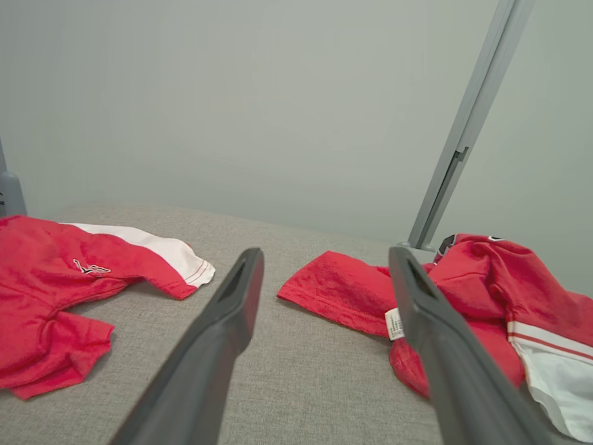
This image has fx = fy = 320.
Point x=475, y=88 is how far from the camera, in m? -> 0.636 metres
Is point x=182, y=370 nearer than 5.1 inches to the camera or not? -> yes
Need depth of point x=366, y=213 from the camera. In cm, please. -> 77.6 centimetres
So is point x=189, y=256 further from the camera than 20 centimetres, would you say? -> yes
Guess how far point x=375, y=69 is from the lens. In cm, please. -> 63.6 centimetres
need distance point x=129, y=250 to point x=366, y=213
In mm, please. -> 559 millimetres
